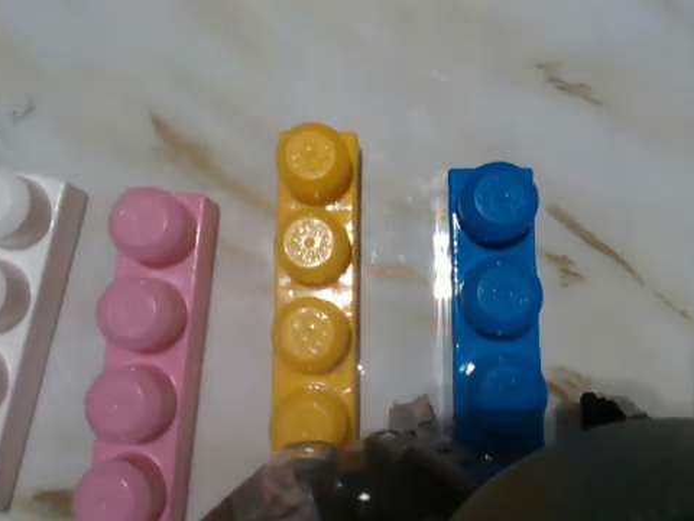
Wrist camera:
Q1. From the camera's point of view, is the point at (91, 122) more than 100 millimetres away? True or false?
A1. True.

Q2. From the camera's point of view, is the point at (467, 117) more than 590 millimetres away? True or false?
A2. False.

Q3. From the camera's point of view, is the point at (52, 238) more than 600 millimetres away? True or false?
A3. False.

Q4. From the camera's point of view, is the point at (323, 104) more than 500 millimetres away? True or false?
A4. False.

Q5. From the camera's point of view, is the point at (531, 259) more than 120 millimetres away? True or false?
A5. True.

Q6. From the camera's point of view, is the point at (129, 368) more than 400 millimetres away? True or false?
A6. False.

